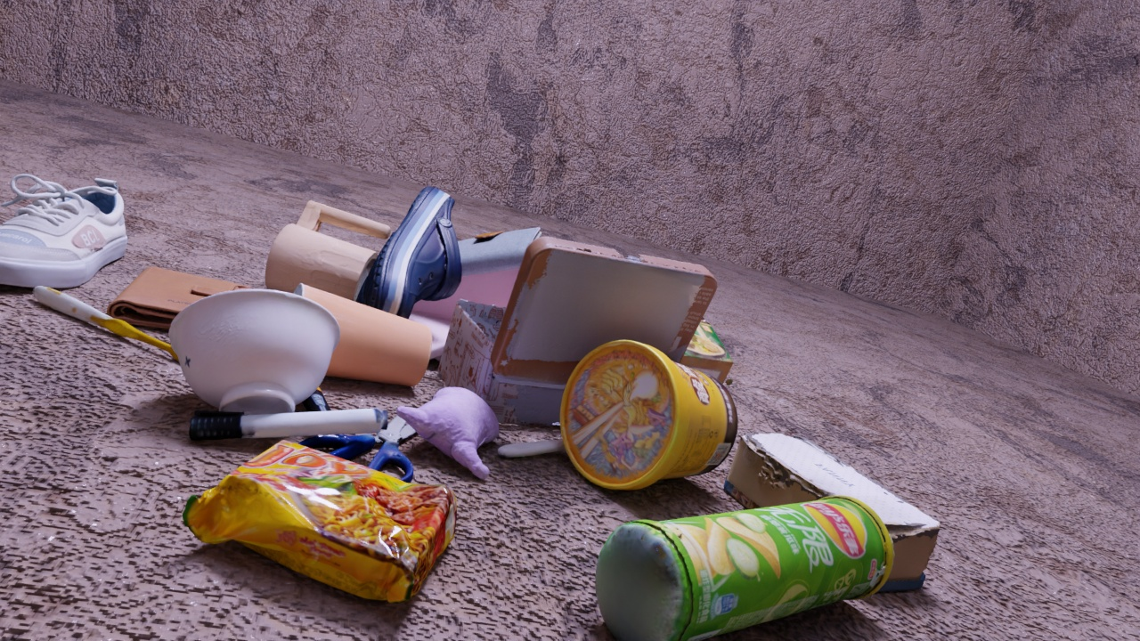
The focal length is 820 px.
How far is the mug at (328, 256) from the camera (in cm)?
94.7
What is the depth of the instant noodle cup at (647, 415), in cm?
68.6
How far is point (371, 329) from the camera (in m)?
0.70
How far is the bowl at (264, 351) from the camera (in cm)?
58.6
